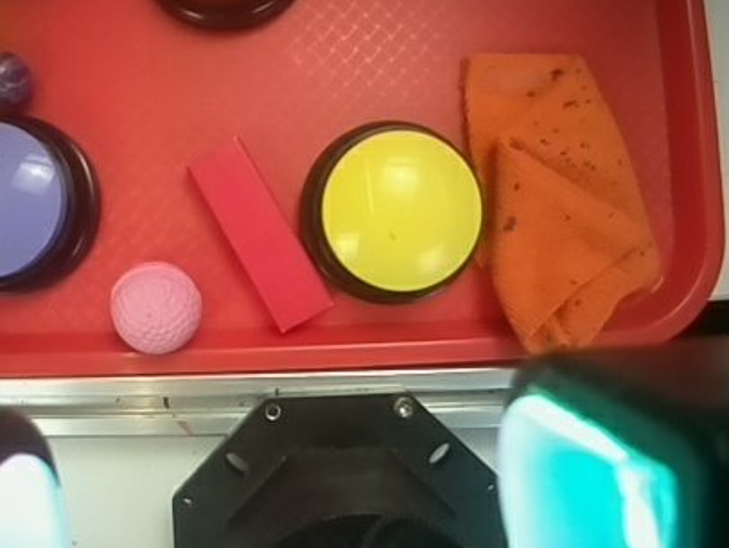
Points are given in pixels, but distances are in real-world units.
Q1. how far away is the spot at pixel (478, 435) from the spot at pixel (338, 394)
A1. 0.074 m.

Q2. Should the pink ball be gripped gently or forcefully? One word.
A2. Gently

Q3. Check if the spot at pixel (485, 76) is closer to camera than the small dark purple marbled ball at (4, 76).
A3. No.

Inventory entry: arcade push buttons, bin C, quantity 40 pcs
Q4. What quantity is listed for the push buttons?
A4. 40 pcs

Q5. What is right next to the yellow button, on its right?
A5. The orange cloth is right next to the yellow button, on its right.

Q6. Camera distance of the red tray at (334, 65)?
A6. 0.295 m.

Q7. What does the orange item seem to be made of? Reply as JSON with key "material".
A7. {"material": "fabric"}

